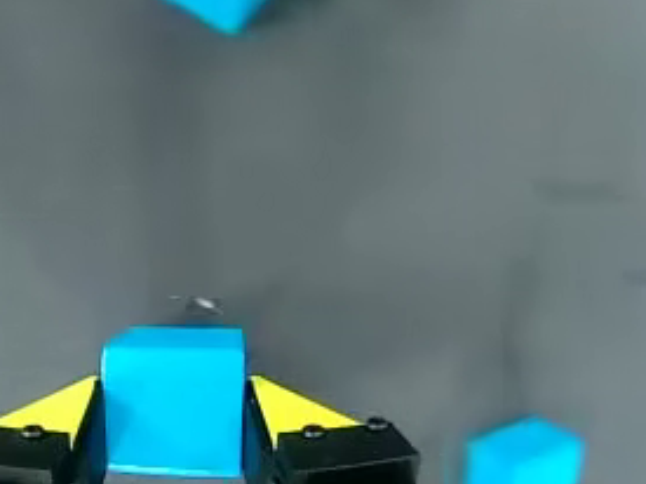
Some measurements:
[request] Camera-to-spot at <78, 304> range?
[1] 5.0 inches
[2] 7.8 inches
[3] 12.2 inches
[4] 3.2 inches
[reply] 1
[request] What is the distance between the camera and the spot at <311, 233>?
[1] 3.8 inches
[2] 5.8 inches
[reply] 2
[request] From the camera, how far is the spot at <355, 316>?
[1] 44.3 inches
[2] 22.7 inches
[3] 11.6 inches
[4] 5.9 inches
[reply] 4
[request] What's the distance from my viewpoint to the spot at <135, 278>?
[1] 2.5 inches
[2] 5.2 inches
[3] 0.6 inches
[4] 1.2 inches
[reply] 2
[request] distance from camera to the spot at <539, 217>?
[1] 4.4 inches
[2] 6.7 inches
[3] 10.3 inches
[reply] 2
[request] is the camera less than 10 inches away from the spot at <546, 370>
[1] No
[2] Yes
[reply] 2
